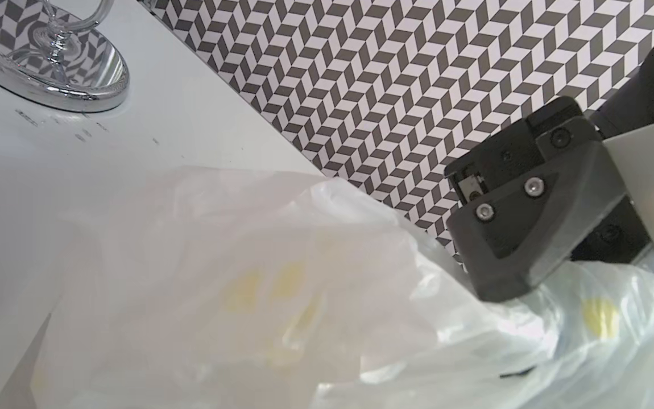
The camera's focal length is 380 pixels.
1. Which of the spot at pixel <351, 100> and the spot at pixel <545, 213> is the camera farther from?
The more distant is the spot at pixel <351, 100>.
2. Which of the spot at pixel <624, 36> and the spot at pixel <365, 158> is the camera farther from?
The more distant is the spot at pixel <365, 158>.
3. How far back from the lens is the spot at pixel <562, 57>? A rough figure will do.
Roughly 532 mm from the viewpoint.
